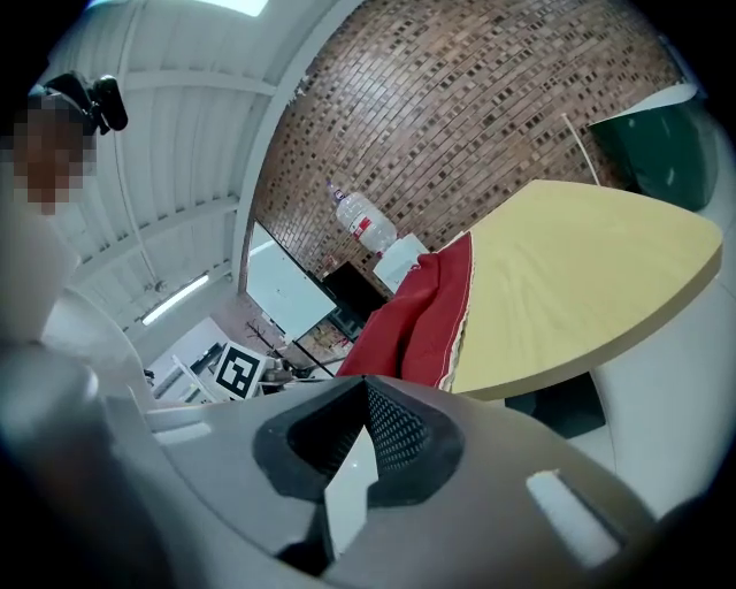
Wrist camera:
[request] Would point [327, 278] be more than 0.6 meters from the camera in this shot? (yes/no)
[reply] yes
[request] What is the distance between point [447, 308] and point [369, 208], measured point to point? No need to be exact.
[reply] Estimated: 0.99 meters.
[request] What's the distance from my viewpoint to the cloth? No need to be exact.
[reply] Roughly 0.32 meters from the viewpoint.
